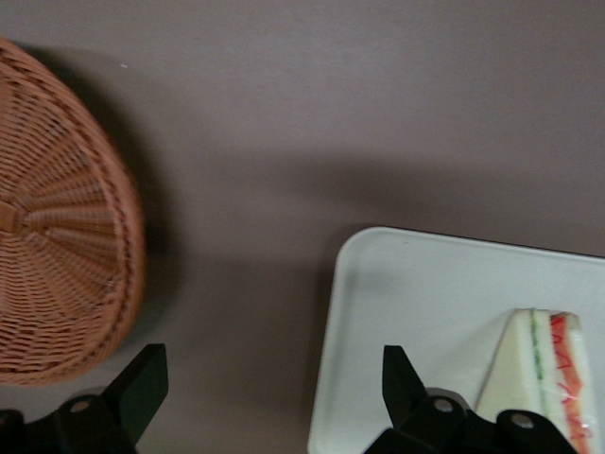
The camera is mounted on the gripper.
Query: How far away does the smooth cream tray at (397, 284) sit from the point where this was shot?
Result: 12.1 inches
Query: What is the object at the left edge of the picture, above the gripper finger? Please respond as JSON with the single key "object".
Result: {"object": "woven basket"}
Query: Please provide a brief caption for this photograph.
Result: Tabletop items before a robotic gripper
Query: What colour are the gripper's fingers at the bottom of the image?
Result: The gripper's fingers are black.
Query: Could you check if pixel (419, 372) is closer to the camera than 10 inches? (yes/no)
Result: no
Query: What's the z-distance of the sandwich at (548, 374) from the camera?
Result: 11.0 inches
